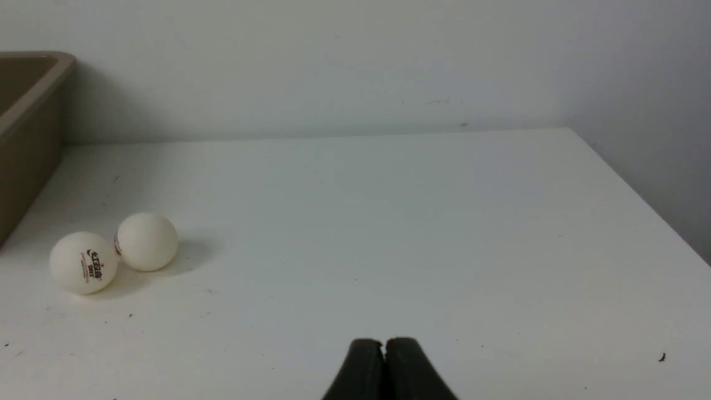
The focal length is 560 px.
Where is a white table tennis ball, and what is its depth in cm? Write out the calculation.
Pixel: (84, 262)
Endpoints: (73, 233), (93, 292)
Span in pixels = sqrt((93 - 73)**2 + (292 - 233)**2) = 62 px
Real span ~ 4.0 cm
Distance from the camera = focal length * real span / span in pixels = 560 * 4.0 / 62 = 36.1 cm
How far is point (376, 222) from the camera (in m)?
0.455
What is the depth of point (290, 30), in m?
0.527
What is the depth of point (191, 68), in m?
0.537
